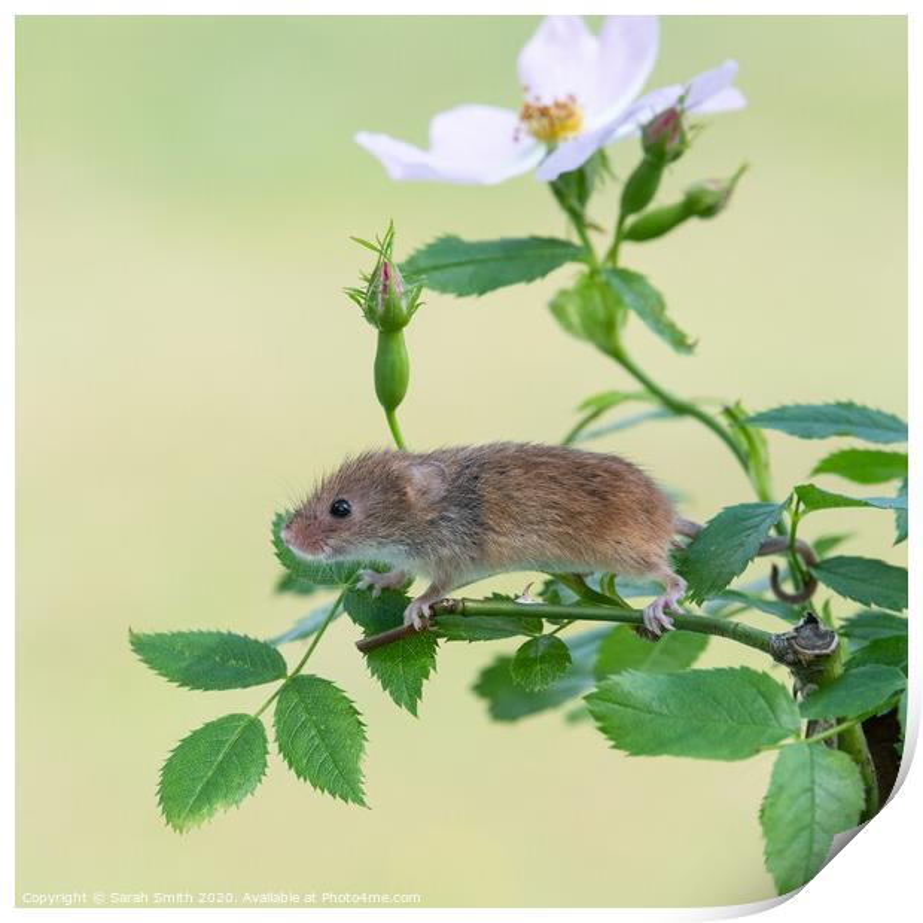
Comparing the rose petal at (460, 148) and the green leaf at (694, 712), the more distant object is the rose petal.
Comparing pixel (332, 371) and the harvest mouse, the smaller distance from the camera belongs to the harvest mouse.
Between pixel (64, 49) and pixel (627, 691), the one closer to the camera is pixel (627, 691).
